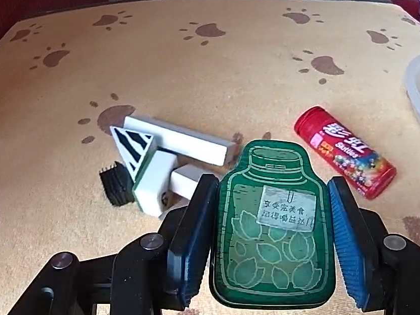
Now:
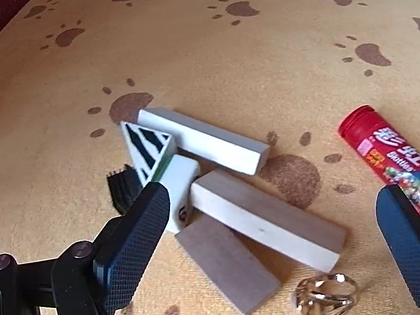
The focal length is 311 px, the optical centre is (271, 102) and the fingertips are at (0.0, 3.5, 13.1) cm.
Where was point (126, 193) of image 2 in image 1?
[117, 185]
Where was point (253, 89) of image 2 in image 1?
[221, 98]
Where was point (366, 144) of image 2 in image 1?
[317, 137]
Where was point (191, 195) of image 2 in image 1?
[171, 182]
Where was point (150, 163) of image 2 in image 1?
[137, 158]
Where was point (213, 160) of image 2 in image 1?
[187, 155]
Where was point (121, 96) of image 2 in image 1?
[107, 108]
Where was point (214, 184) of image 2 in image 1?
[190, 173]
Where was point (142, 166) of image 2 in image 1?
[130, 161]
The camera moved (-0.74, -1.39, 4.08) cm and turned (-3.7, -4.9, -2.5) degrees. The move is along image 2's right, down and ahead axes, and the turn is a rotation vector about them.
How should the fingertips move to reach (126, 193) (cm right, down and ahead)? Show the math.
In image 1: (117, 185)
Lens distortion: large, but it has little effect on this depth
Corrected for the turn = (117, 185) rotated by (3.7, 4.9, 2.5) degrees = (148, 155)
Shift in y = 155 - 193 = -38 px
Pixels from centre = 155 - 102 = 53 px
Depth = (focal length * move down - pixels from centre * move ahead) / shift = (311 * (-1.39) - 53 * 4.08) / (-38) = (-432.29 - 216.24) / (-38) = -648.53 / (-38) = 17.1 cm
Right of the camera: about -9.0 cm
Down from the camera: about 5.6 cm
Offset = (right, down, depth) - fingertips = (-9.0, 5.6, 17.1) - (0.0, 3.5, 13.1) = (-9.0, 2.1, 4.0) cm
Between the fingers? no
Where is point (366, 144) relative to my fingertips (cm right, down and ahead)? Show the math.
In image 1: (317, 137)
Lens distortion: small
Corrected for the turn = (317, 137) rotated by (3.7, 4.9, 2.5) degrees = (343, 120)
Shift in y = 120 - 144 = -24 px
Pixels from centre = 120 - 102 = 18 px
Depth = (focal length * move down - pixels from centre * move ahead) / shift = (311 * (-1.39) - 18 * 4.08) / (-24) = (-432.29 - 73.44) / (-24) = -505.73 / (-24) = 21.1 cm
Right of the camera: about 6.6 cm
Down from the camera: about 2.9 cm
Offset = (right, down, depth) - fingertips = (6.6, 2.9, 21.1) - (0.0, 3.5, 13.1) = (6.6, -0.6, 8.0) cm
Between the fingers? no
